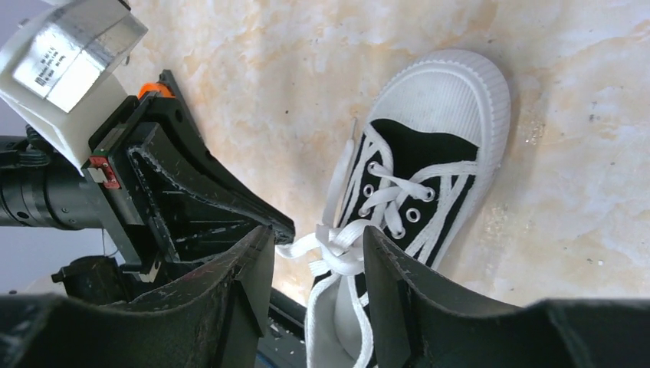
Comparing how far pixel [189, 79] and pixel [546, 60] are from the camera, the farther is pixel [189, 79].
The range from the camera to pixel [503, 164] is 213 mm.
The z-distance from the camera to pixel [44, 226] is 199 mm.
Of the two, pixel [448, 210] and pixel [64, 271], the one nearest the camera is pixel [448, 210].
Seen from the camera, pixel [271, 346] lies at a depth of 399 mm.
